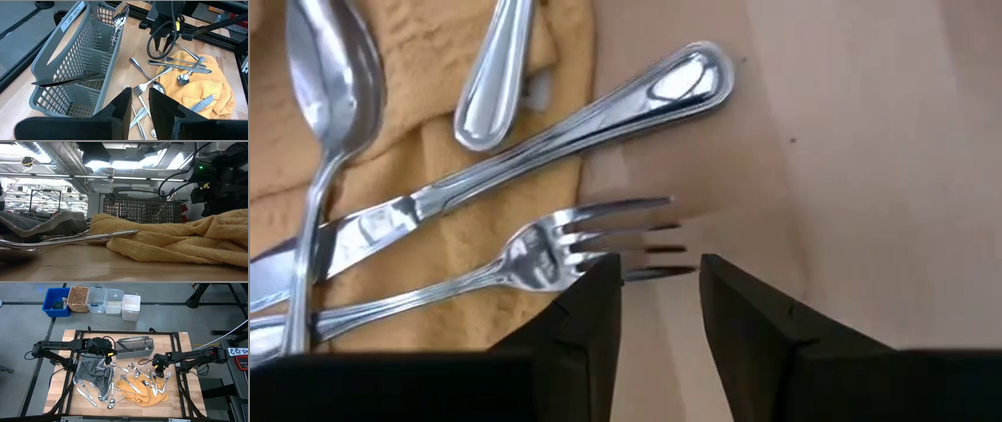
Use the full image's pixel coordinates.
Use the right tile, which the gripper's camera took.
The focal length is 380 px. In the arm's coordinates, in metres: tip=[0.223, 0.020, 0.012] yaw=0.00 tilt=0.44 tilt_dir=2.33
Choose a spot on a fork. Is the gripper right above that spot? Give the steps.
Fork: at (520, 264)
Going straight down, the gripper lands at: (673, 261)
Error right in the image ≈ -0.052 m
Error up in the image ≈ -0.003 m
Image right, in the arm's axes = (cos(yaw), sin(yaw)) = (cos(0.00), sin(0.00)) = (1.000, 0.000)
Image up, in the arm's axes = (-sin(yaw), cos(yaw)) = (0.000, 1.000)
Move = error right * image right + error up * image up = -0.052 * (1.000, 0.000) + (-0.003) * (0.000, 1.000) = (-0.052, -0.003) m
New position = tip + move = (0.223, 0.020) + (-0.052, -0.003) = (0.171, 0.017) m
Distance to move = sqrt((-0.052)^2 + (-0.003)^2) = 0.052 m
Lined up (within 0.02 m)? 0.052 >= 0.02, so no
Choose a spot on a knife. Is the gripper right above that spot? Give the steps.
Knife: at (532, 158)
Going straight down, the gripper lands at: (673, 261)
Error right in the image ≈ -0.045 m
Error up in the image ≈ 0.033 m
Image right, in the arm's axes = (cos(yaw), sin(yaw)) = (cos(0.00), sin(0.00)) = (1.000, 0.000)
Image up, in the arm's axes = (-sin(yaw), cos(yaw)) = (0.000, 1.000)
Move = error right * image right + error up * image up = -0.045 * (1.000, 0.000) + 0.033 * (0.000, 1.000) = (-0.045, 0.033) m
New position = tip + move = (0.223, 0.020) + (-0.045, 0.033) = (0.178, 0.053) m
Distance to move = sqrt((-0.045)^2 + 0.033^2) = 0.056 m
Lined up (within 0.02 m)? 0.056 >= 0.02, so no
